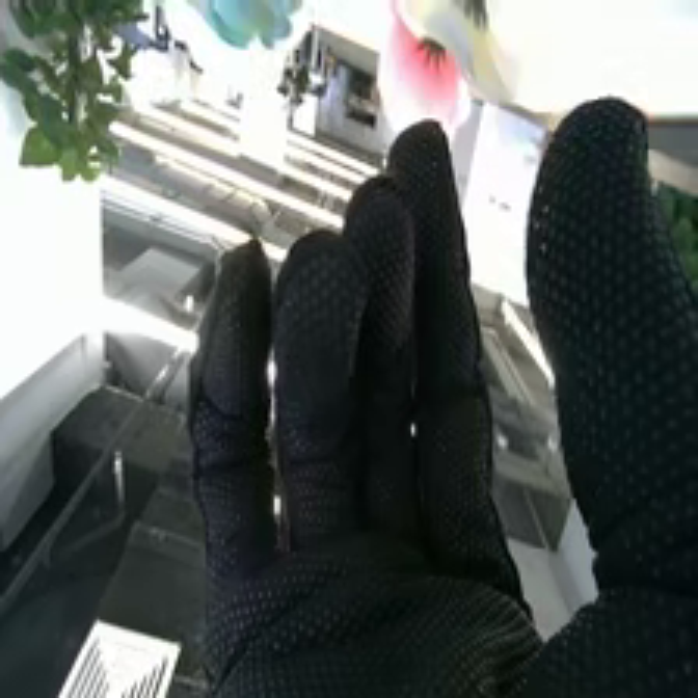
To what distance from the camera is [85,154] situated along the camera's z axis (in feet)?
8.222

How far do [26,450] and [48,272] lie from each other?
0.786 meters

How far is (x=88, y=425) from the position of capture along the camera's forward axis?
3.071m

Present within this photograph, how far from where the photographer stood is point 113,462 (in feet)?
9.486

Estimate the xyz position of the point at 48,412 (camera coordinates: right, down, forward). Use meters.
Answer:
(-2.490, 0.310, 2.858)

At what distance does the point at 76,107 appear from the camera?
8.038 feet

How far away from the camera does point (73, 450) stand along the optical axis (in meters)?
2.926

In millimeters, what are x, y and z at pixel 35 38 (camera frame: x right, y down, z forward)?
(-2070, -1123, 2292)

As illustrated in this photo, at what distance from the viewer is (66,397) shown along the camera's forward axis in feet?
10.005

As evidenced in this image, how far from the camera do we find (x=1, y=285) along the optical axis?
241.1 cm

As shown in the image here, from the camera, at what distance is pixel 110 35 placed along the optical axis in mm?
2494

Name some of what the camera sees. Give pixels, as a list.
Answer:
- cream flower (487,54)
- teal flower (247,17)
- pink flower (422,79)

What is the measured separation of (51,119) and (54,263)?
76.2cm
